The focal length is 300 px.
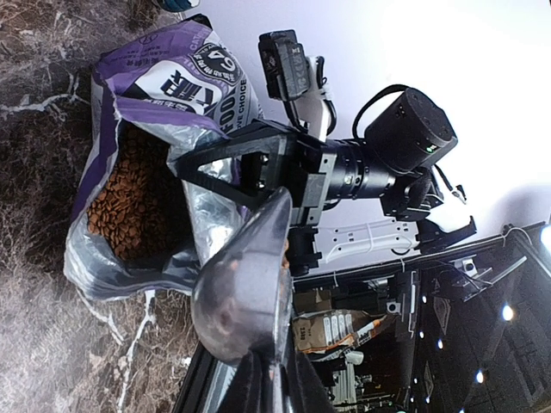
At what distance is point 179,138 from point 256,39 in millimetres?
537

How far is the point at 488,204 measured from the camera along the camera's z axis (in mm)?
686

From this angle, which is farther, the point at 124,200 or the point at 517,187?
the point at 517,187

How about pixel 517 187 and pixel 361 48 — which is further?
pixel 517 187

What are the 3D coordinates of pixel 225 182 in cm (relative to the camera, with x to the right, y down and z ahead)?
(-3.3, -1.9, 22.5)

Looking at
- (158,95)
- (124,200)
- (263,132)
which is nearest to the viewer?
(158,95)

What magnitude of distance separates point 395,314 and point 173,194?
75.6 centimetres

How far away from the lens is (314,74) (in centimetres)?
20.4

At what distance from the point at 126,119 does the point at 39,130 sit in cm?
11.6

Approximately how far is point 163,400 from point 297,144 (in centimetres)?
29.1

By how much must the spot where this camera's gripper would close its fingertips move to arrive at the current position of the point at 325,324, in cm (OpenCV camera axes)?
(16.4, 28.4, 70.4)

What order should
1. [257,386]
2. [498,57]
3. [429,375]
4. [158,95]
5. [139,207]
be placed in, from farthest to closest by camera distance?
[429,375] → [498,57] → [139,207] → [158,95] → [257,386]

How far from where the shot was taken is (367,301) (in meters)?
0.835

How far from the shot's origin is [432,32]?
53.0 cm

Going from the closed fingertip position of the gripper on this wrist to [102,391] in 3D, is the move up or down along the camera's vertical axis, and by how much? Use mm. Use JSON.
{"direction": "down", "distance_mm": 103}

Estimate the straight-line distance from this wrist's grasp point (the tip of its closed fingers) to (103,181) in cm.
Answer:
12.6

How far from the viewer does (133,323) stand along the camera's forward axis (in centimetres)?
25.6

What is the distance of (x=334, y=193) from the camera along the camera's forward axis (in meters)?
0.252

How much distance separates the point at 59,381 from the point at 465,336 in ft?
16.637

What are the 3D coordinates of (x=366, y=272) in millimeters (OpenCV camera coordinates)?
(283, 187, 807)

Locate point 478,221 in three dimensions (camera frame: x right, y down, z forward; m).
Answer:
(0.614, 0.041, 0.713)

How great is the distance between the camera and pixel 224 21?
0.586 m

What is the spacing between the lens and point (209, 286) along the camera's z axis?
0.312ft

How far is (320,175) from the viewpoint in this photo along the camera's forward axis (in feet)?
0.677

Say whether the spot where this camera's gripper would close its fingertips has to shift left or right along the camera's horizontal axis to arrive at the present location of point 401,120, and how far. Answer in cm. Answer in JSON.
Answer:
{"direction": "right", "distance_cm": 10.2}

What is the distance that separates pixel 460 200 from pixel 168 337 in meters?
0.448
